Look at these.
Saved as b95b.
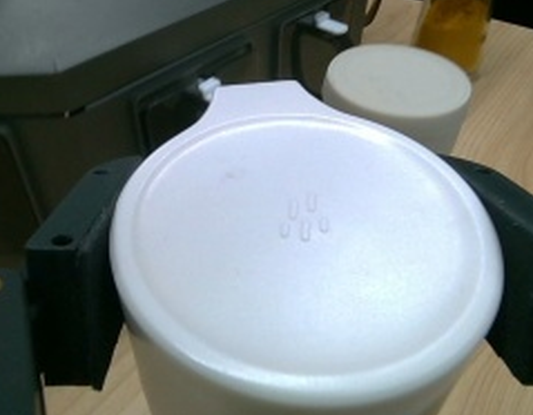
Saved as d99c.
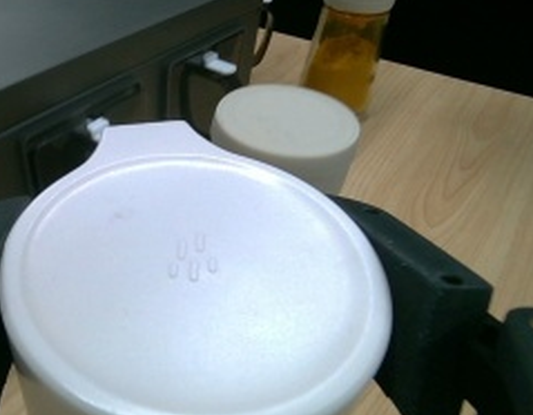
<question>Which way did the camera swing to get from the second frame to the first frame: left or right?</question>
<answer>Left</answer>
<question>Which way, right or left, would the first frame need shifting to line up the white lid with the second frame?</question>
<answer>Left</answer>
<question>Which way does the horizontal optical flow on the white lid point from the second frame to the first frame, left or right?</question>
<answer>Right</answer>
